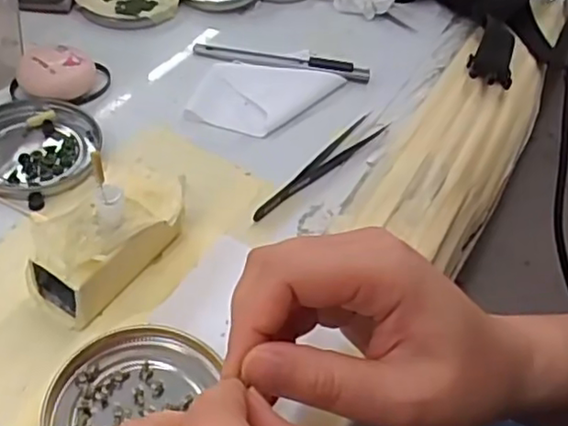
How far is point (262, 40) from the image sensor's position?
0.474 metres

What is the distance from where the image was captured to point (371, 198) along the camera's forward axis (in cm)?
38.1

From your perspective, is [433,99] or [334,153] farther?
[433,99]

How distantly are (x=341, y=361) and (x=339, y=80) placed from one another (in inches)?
10.70

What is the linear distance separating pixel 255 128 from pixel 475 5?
22.7 cm

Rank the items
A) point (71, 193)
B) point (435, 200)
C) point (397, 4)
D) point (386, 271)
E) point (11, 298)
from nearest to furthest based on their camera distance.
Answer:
1. point (386, 271)
2. point (11, 298)
3. point (71, 193)
4. point (435, 200)
5. point (397, 4)

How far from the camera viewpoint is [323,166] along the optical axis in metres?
0.388

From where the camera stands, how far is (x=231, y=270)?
0.332 metres

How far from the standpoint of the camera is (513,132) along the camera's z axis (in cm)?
45.6

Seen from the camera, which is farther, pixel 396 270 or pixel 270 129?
pixel 270 129

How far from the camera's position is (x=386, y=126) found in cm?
43.2

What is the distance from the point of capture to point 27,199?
33.9 cm

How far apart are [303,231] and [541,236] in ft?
3.899

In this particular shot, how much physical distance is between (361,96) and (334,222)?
12.9 centimetres

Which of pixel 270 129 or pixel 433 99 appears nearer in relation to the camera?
pixel 270 129

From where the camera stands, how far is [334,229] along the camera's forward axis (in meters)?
0.365

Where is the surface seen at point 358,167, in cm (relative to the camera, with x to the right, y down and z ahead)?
(4.5, -2.8, 40.1)

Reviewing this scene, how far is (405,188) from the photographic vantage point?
1.272 ft

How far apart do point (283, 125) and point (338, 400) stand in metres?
0.230

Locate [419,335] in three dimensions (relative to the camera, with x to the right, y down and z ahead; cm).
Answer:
(4.7, 4.2, 23.2)

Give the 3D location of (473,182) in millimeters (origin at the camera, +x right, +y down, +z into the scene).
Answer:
(115, -19, 405)

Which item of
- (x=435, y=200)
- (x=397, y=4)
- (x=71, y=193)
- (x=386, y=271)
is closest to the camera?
(x=386, y=271)

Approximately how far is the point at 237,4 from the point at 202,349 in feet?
1.025
